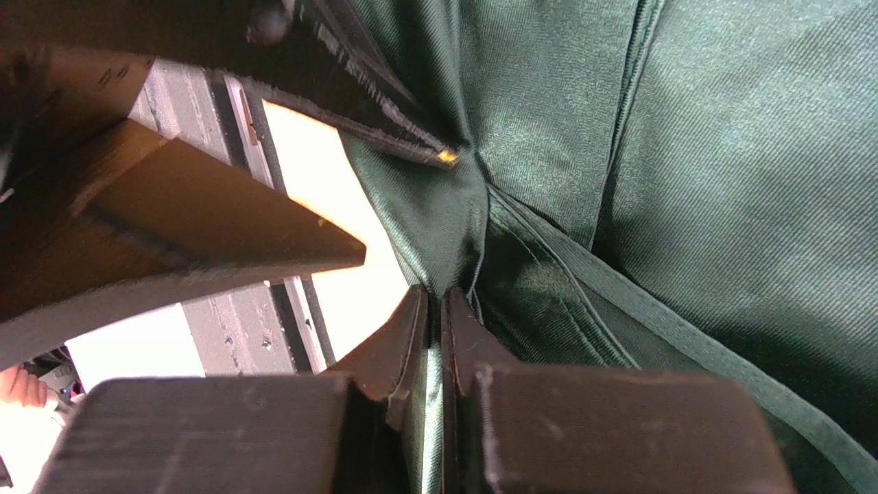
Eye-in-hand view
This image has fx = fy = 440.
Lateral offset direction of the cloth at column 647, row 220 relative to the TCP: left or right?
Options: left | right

right

